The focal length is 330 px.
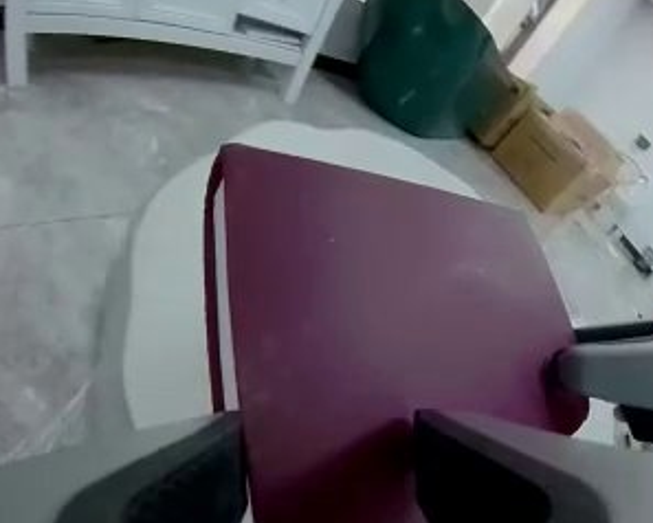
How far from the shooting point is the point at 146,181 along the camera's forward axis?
665 mm

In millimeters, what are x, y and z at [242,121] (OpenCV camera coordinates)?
(-260, -434, 975)

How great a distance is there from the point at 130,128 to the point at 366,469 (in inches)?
36.00

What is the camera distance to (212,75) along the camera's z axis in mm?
1080

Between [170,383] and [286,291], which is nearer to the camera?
[286,291]

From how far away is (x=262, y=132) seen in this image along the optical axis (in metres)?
0.525

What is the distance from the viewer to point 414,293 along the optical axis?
0.396 feet

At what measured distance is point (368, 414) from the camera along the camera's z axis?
0.099 m

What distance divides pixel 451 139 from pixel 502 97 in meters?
0.432

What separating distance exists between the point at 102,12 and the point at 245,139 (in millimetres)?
640

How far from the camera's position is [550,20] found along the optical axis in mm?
2263

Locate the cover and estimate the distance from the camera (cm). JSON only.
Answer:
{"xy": [370, 335], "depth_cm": 10.8}

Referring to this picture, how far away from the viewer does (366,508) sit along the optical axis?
8.8 cm

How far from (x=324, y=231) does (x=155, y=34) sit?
3.302 ft

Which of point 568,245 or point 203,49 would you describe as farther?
point 568,245

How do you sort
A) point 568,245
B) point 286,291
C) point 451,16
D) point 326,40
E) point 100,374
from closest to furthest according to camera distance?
point 286,291 < point 100,374 < point 451,16 < point 326,40 < point 568,245

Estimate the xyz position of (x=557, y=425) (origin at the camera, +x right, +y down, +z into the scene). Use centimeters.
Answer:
(10.6, 7.6, 12.5)

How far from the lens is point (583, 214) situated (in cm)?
272.9

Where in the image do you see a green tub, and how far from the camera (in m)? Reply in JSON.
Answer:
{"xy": [423, 49], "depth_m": 1.198}
